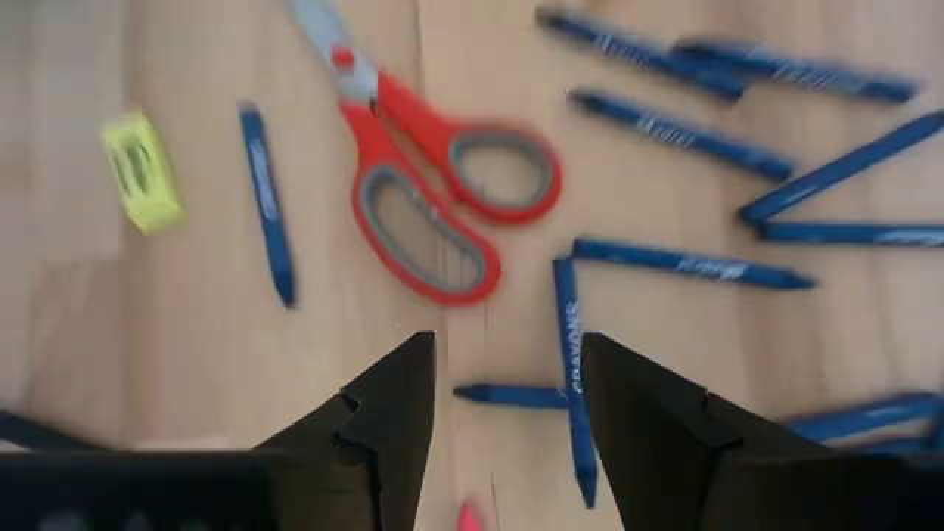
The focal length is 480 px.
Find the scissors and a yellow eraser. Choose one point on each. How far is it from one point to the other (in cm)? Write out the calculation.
Scissors: at (378, 142), depth ≈ 19.2 cm
Yellow eraser: at (140, 171), depth ≈ 20.4 cm
Gap across the image ≈ 10.5 cm
Depth gap = 20.4 - 19.2 = 1.2 cm
Distance = √(gap across the image² + depth gap²) = √(10.5² + 1.2²) = 10.6 cm
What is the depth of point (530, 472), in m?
0.175
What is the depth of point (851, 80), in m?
0.180
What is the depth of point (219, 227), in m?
0.200
